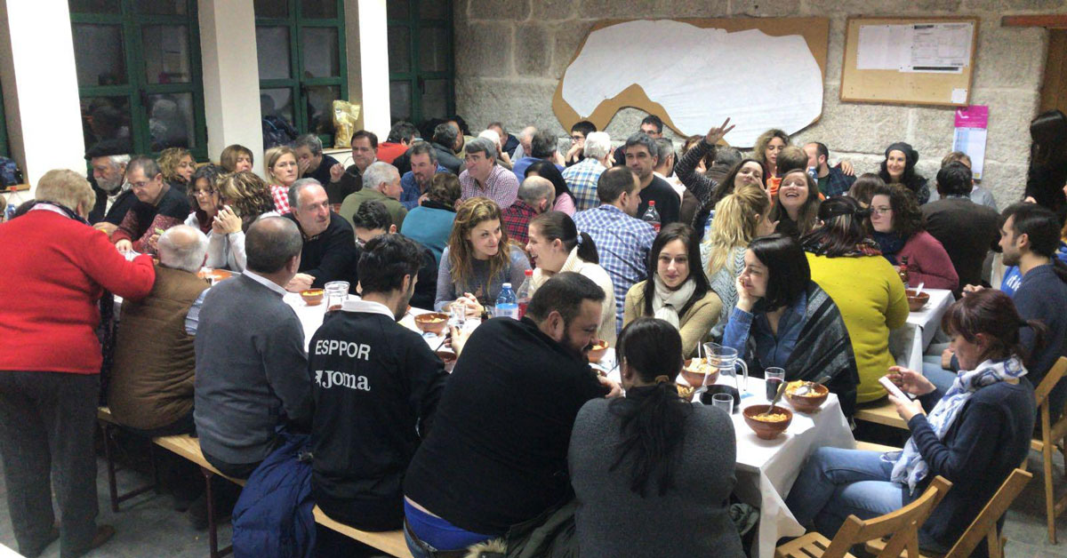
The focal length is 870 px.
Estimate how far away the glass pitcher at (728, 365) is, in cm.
335.4
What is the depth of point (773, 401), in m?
3.19
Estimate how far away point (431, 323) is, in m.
4.03
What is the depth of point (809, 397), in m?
3.19
